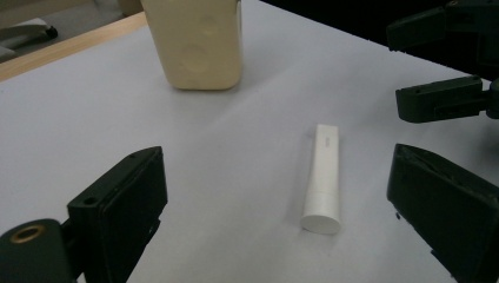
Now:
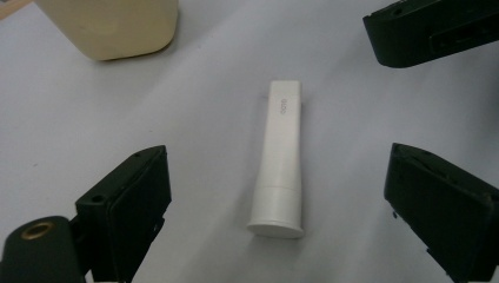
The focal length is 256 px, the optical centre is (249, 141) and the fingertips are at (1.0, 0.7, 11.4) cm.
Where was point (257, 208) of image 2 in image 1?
[309, 206]
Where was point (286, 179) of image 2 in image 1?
[331, 189]
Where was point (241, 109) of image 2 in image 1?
[290, 141]
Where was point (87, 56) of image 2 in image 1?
[170, 83]
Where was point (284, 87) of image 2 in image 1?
[327, 129]
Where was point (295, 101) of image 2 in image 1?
[336, 140]
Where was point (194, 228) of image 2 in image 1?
[255, 220]
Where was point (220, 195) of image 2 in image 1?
[275, 199]
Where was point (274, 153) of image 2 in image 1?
[322, 171]
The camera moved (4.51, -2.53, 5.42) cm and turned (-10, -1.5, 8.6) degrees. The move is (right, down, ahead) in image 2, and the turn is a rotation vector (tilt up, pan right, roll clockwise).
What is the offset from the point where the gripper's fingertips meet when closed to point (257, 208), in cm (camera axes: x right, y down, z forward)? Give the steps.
In image 1: (309, 206)
Lens distortion: small
With the camera's turn undone = (309, 206) rotated by (10, 1.5, -8.6) degrees = (320, 151)
Parallax in x = 320 - 257 = 63 px
Pixels from centre = 320 - 249 = 71 px
Depth = (focal length * move right - pixels from centre * move ahead) / parallax = (256 * 4.51 - 71 * 5.42) / 63 = (1154.56 - 384.82) / 63 = 769.74 / 63 = 12.2 cm
Right of the camera = (x - centre x) * depth / focal length = (257 - 249) * 12.2 / 256 = 0.4 cm
Down from the camera = (y - centre y) * depth / focal length = (208 - 141) * 12.2 / 256 = 3.2 cm
Offset = (right, down, depth) - fingertips = (0.4, 3.2, 12.2) - (1.0, 0.7, 11.4) = (-0.6, 2.5, 0.8) cm
Between the fingers? no
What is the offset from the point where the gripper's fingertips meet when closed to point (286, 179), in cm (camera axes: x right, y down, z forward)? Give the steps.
In image 1: (331, 189)
Lens distortion: small
With the camera's turn undone = (331, 189) rotated by (10, 1.5, -8.6) degrees = (340, 131)
Parallax in x = 340 - 286 = 54 px
Pixels from centre = 340 - 249 = 91 px
Depth = (focal length * move right - pixels from centre * move ahead) / parallax = (256 * 4.51 - 91 * 5.42) / 54 = (1154.56 - 493.22) / 54 = 661.34 / 54 = 12.2 cm
Right of the camera = (x - centre x) * depth / focal length = (286 - 249) * 12.2 / 256 = 1.8 cm
Down from the camera = (y - centre y) * depth / focal length = (179 - 141) * 12.2 / 256 = 1.8 cm
Offset = (right, down, depth) - fingertips = (1.8, 1.8, 12.2) - (1.0, 0.7, 11.4) = (0.8, 1.1, 0.8) cm
Between the fingers? maybe
